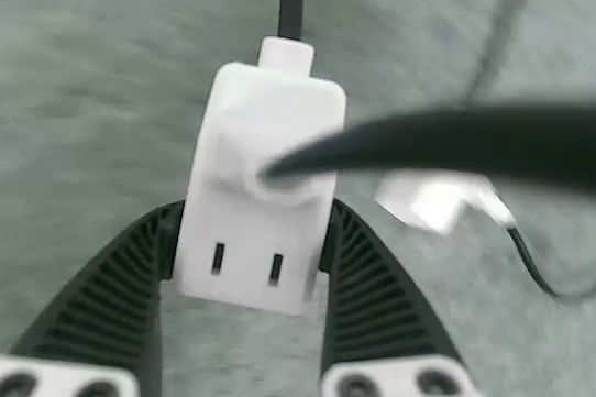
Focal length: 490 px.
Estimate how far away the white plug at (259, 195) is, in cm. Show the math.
Actual size: about 6.3 cm
Opposite edges: (238, 304), (290, 41)
Size in pixels = sqrt((290 - 238)^2 + (304 - 41)^2) = 268 px
Depth = focal length * actual size / size in pixels = 490 * 6.3 / 268 = 11.5 cm
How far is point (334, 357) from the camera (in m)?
0.081
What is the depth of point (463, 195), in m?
0.239
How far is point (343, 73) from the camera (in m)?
0.230
